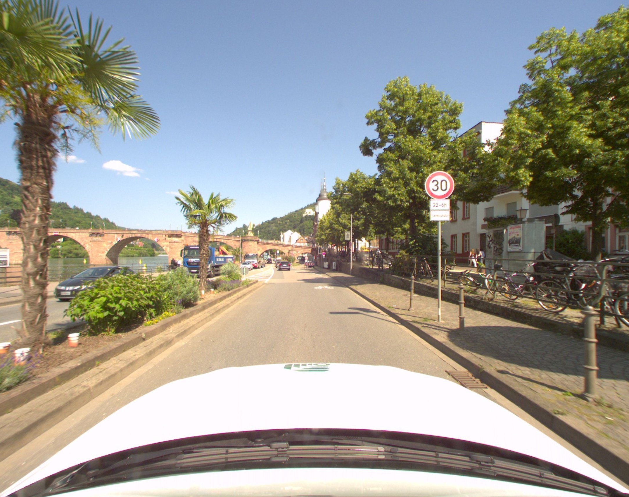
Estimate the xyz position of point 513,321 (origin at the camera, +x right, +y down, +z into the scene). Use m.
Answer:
(4.12, 1.51, 6.04)

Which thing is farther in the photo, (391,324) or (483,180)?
(483,180)

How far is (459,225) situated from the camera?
110 feet

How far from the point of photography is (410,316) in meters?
6.64

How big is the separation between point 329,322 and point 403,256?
899 centimetres

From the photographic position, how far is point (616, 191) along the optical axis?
12.0 m

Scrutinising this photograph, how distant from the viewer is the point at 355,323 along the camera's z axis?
21.2ft

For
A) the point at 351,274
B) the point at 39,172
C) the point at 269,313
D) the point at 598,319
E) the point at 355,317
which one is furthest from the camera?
the point at 351,274

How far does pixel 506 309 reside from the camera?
645 centimetres

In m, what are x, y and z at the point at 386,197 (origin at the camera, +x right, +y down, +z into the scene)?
(3.13, -2.19, 12.69)

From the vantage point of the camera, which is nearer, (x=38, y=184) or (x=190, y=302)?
(x=38, y=184)

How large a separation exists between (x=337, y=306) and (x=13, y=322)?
900cm

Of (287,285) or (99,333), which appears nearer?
(99,333)

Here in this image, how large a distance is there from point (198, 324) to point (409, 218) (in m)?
11.9

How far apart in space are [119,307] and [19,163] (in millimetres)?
2376

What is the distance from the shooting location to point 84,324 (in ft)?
18.3

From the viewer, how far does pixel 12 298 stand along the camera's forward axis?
11.5 m

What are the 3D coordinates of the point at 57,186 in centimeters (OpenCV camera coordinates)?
(-351, -84, 374)

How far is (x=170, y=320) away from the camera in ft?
18.3

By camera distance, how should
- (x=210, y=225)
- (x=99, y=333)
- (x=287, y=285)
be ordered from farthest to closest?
(x=287, y=285) > (x=210, y=225) > (x=99, y=333)

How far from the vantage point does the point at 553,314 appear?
18.9 ft

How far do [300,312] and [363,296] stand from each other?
4.08 metres

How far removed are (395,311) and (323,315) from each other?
1862mm
